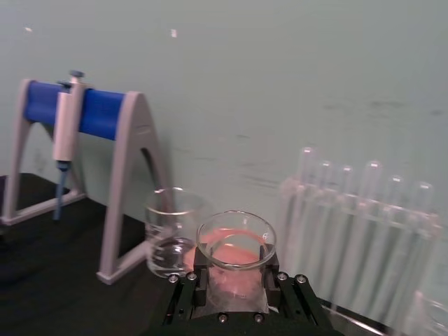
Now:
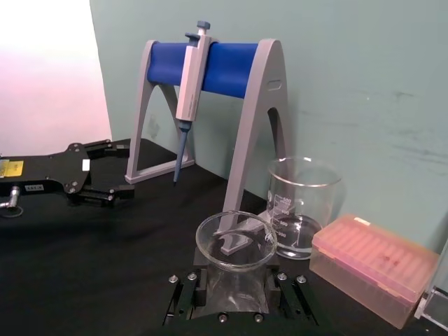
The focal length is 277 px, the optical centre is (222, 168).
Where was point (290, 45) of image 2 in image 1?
[160, 93]
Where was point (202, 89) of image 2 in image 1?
[79, 130]
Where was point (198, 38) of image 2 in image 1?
[71, 85]
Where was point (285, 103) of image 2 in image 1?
[156, 143]
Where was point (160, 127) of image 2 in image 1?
[47, 162]
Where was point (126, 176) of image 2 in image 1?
[2, 218]
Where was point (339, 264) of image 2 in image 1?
hidden
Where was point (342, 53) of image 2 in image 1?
[199, 102]
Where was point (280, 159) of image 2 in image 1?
[156, 191]
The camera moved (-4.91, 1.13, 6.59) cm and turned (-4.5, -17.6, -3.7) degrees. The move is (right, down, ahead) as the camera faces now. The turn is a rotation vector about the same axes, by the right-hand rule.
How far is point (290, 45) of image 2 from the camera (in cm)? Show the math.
In image 1: (160, 93)
Lens distortion: small
Without the rotation = (160, 93) rotated by (4.5, 17.6, 3.7) degrees = (251, 69)
Parallax in x = 251 - 290 = -39 px
Pixels from centre = 251 - 222 = 29 px
Depth = (focal length * move right - pixels from centre * move ahead) / parallax = (277 * (-4.91) - 29 * 6.59) / (-39) = (-1360.07 - 191.11) / (-39) = -1551.18 / (-39) = 39.8 cm
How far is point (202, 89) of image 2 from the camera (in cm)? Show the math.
In image 1: (79, 130)
Lens distortion: small
Without the rotation = (79, 130) rotated by (4.5, 17.6, 3.7) degrees = (176, 106)
Parallax in x = 176 - 202 = -26 px
Pixels from centre = 176 - 222 = -46 px
Depth = (focal length * move right - pixels from centre * move ahead) / parallax = (277 * (-4.91) - (-46) * 6.59) / (-26) = (-1360.07 - (-303.14)) / (-26) = -1056.93 / (-26) = 40.7 cm
